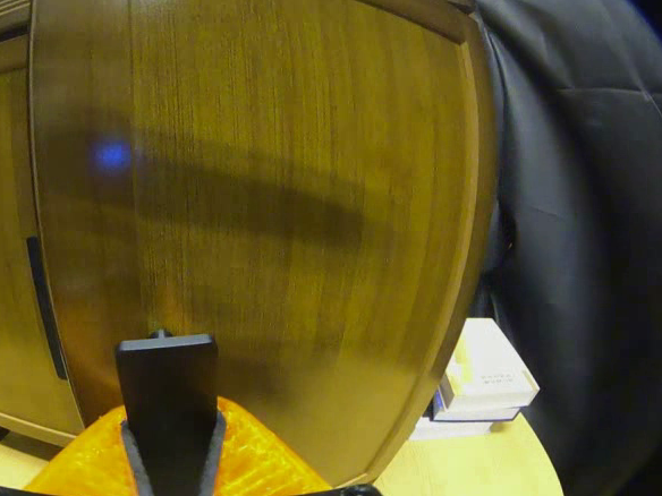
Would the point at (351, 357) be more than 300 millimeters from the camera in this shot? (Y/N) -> N.
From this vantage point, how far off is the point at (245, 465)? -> 85 millimeters.
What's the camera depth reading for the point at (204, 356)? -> 104 millimeters.
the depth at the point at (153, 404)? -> 95 millimeters.
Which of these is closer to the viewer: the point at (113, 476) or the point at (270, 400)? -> The point at (113, 476).
